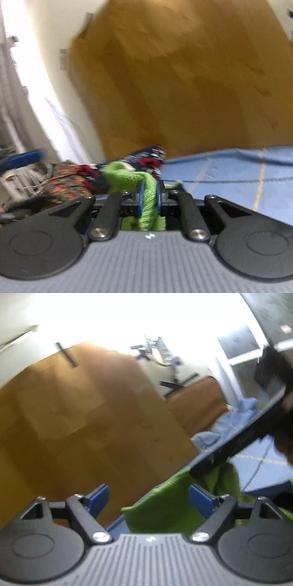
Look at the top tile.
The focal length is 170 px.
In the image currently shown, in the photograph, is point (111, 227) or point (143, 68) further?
point (143, 68)

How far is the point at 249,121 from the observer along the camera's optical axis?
33.9cm

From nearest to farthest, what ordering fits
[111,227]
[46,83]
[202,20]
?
[111,227] < [202,20] < [46,83]

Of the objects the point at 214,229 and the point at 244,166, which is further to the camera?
the point at 244,166

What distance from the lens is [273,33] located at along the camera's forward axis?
0.676ft

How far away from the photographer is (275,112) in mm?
288

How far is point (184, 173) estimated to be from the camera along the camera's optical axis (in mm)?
485

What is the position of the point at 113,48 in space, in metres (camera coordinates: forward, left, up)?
(0.474, 0.111, 0.318)

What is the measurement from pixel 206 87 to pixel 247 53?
0.436ft

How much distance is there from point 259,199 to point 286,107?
0.684 feet

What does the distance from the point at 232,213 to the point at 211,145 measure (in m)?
0.39

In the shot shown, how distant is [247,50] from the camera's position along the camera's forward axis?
0.864ft

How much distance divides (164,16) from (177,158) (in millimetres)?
429

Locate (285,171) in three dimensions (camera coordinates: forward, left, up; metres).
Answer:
(0.274, -0.308, -0.051)

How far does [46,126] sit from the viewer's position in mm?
844

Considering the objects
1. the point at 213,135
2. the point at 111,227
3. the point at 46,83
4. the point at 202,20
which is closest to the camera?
the point at 111,227

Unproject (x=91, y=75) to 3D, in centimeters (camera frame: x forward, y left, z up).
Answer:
(58.6, 21.4, 27.4)

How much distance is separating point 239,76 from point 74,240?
39.0cm

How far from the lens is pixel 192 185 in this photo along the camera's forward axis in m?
0.43

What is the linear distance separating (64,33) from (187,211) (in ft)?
2.78

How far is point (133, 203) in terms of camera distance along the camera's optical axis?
99 mm

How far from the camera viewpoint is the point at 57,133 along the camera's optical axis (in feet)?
2.94

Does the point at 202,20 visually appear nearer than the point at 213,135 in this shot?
Yes
